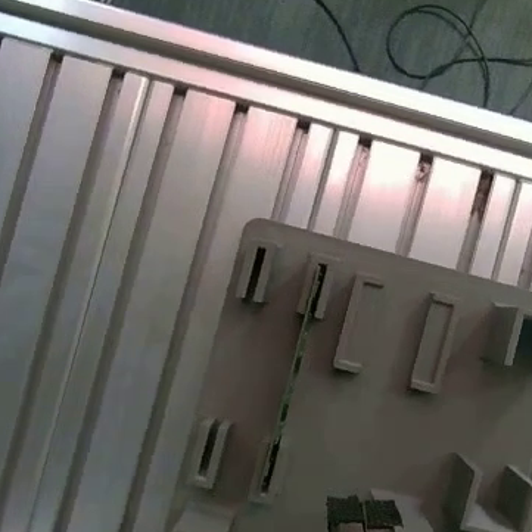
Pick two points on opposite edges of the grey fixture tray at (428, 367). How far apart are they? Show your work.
Real size ~ 19.8 cm
Edge pixels: (201, 396), (525, 474)
Apparent size = sqrt((525 - 201)**2 + (474 - 396)**2) = 333 px
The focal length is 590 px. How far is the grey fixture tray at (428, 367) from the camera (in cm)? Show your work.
Depth = focal length * real size / apparent size = 590 * 19.8 / 333 = 35.1 cm
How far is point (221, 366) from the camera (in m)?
0.353
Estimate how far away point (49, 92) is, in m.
0.365
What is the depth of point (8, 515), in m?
0.358
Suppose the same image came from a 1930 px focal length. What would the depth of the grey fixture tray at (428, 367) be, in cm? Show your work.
Depth = focal length * real size / apparent size = 1930 * 19.8 / 333 = 114.8 cm
